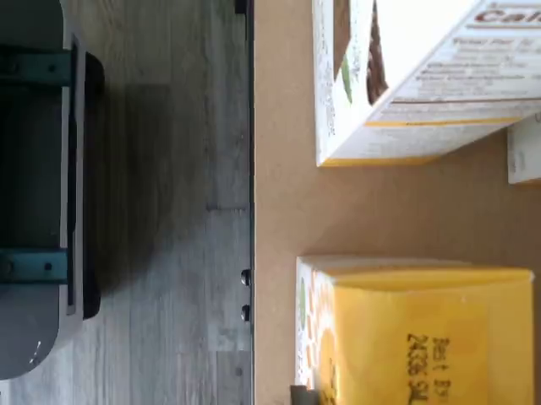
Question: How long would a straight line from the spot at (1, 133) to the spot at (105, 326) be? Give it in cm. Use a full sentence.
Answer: The spot at (1, 133) and the spot at (105, 326) are 43.3 cm apart.

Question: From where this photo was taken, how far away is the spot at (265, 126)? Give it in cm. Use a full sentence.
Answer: Relative to the camera, the spot at (265, 126) sits at a depth of 24.4 cm.

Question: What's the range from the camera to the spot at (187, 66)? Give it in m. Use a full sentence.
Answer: The range from the camera to the spot at (187, 66) is 0.974 m.

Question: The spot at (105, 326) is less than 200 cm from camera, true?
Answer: Yes

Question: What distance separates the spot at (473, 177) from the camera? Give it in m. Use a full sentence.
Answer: The distance between the lens and the spot at (473, 177) is 0.248 m.

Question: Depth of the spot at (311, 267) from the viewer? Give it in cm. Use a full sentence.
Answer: The estimated depth of the spot at (311, 267) from the camera is 17.3 cm.

